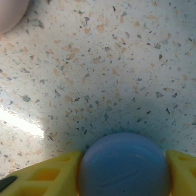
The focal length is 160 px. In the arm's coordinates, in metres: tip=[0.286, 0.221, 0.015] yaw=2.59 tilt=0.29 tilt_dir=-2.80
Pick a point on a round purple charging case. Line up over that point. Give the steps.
Round purple charging case: pixel (123, 157)
Where the gripper would land: (124, 158)
Gap right in the image ≈ -0.003 m
Gap up in the image ≈ 0.011 m
Image right, in the arm's axes = (cos(yaw), sin(yaw)) = (cos(2.59), sin(2.59)) = (-0.852, 0.524)
Image up, in the arm's axes = (-sin(yaw), cos(yaw)) = (-0.524, -0.852)
Move = gap right × image right + gap up × image up = -0.003 × (-0.852, 0.524) + 0.011 × (-0.524, -0.852) = (-0.003, -0.011) m
Goal = tip + move = (0.286, 0.221) + (-0.003, -0.011) = (0.283, 0.210) m
Distance to move = √((-0.003)² + (-0.011)²) = 0.011 m
Lined up already (within 0.02 m)? 0.011 < 0.02, so yes
